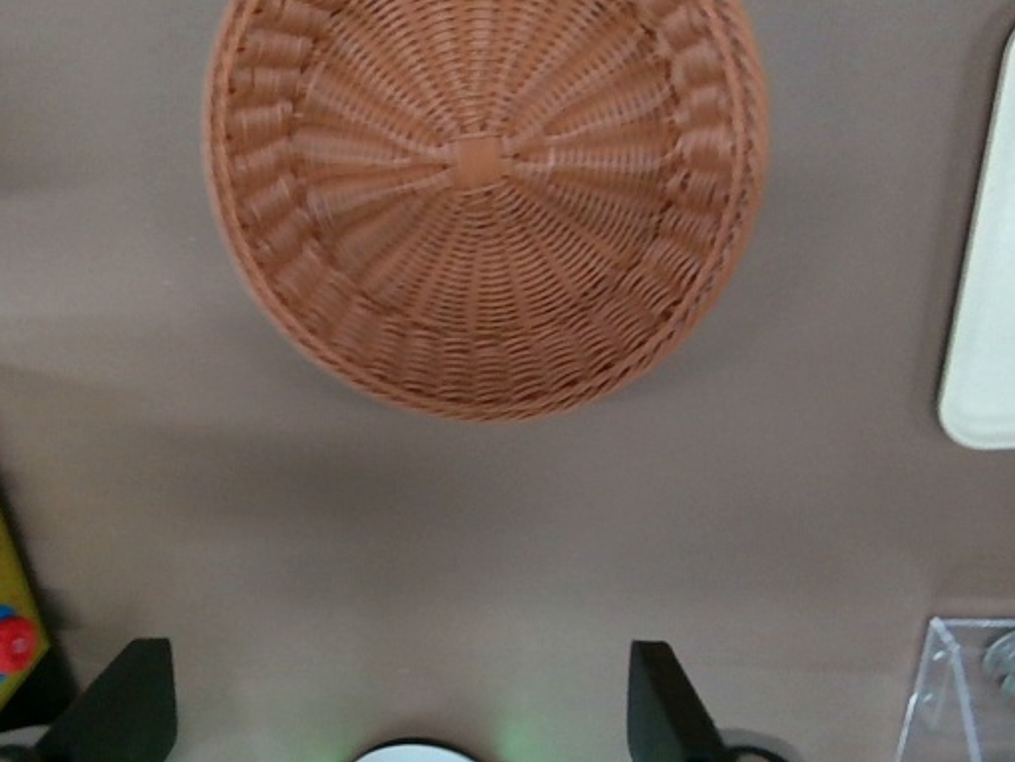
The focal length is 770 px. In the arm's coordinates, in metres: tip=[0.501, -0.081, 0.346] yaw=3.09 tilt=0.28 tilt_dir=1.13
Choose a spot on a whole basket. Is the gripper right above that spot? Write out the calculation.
Whole basket: at (480, 156)
Spot straight below the gripper: (500, 267)
Error right in the image ≈ -0.011 m
Error up in the image ≈ 0.065 m
Image right, in the arm's axes = (cos(yaw), sin(yaw)) = (cos(3.09), sin(3.09)) = (-0.999, 0.052)
Image up, in the arm's axes = (-sin(yaw), cos(yaw)) = (-0.052, -0.999)
Move = error right × image right + error up × image up = -0.011 × (-0.999, 0.052) + 0.065 × (-0.052, -0.999) = (0.008, -0.066) m
New position = tip + move = (0.501, -0.081) + (0.008, -0.066) = (0.509, -0.147) m
Length of the move = √(0.008² + (-0.066)²) = 0.066 m
Lined up (within 0.02 m)? 0.066 ≥ 0.02, so no
